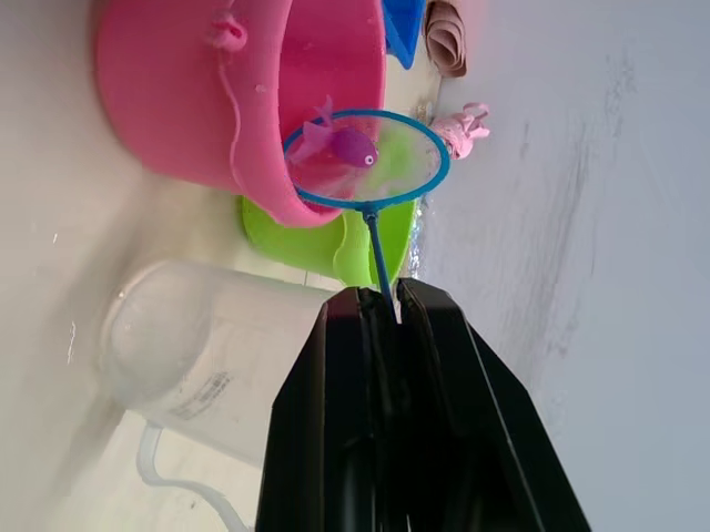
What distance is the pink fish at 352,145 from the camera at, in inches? Roughly 7.5 in.
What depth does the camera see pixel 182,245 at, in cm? Roughly 25.0 cm.
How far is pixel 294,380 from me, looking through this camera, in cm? Roughly 6.8 cm.
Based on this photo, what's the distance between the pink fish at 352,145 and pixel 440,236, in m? Roughly 0.580 m.
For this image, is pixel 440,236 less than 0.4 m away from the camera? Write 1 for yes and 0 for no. 0
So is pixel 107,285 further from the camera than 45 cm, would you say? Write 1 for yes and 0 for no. 0
